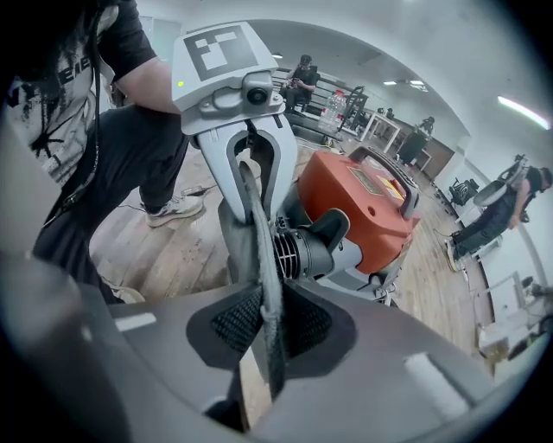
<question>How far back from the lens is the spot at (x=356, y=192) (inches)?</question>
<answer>5.8</answer>
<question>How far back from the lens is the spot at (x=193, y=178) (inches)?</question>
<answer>29.5</answer>
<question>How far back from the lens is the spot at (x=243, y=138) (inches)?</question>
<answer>4.8</answer>
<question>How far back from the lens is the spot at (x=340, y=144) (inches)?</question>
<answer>76.3</answer>
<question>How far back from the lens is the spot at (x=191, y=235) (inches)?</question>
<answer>20.5</answer>
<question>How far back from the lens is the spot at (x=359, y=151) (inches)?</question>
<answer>8.2</answer>
